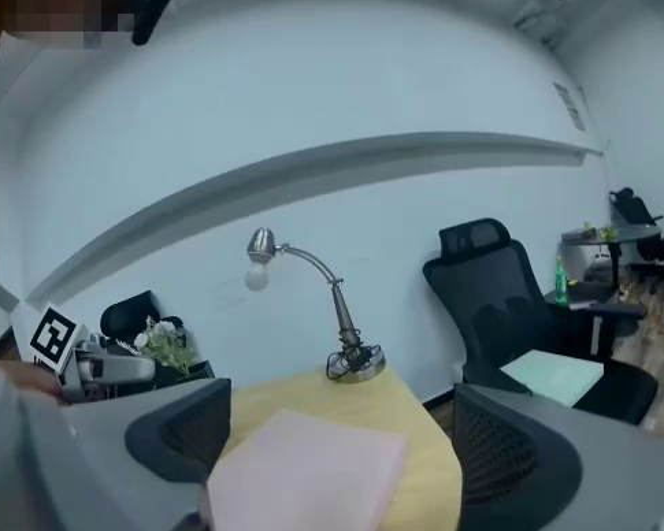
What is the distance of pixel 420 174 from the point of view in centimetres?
98.0

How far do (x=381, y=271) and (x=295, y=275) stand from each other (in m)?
0.40

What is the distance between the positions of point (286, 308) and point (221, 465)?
2.324 feet

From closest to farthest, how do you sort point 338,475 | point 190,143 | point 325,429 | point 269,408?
point 338,475 < point 325,429 < point 269,408 < point 190,143

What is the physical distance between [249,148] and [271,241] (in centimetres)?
58.2

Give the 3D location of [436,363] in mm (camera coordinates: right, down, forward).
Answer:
(575, 531, 987)

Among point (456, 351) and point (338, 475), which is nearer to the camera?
point (338, 475)

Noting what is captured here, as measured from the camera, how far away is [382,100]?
815mm

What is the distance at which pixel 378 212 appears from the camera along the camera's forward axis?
95.3cm

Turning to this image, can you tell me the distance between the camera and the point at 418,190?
0.98 metres

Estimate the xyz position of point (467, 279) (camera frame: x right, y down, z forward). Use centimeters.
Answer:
(57.7, 5.2, 78.5)

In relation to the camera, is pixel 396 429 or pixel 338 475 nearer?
pixel 338 475

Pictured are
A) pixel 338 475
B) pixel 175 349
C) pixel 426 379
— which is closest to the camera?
pixel 338 475

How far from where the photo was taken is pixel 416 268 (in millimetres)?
972

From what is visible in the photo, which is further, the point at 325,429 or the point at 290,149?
the point at 290,149

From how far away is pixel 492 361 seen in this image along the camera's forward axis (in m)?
0.60

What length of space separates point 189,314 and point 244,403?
61.0 centimetres

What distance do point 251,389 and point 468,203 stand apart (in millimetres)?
1318

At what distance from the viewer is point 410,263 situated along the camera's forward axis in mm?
968

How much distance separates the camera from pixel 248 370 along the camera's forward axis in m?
0.88

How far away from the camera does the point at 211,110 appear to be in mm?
741

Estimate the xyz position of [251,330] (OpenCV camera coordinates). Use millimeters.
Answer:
(-372, 293, 885)

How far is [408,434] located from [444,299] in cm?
64.6
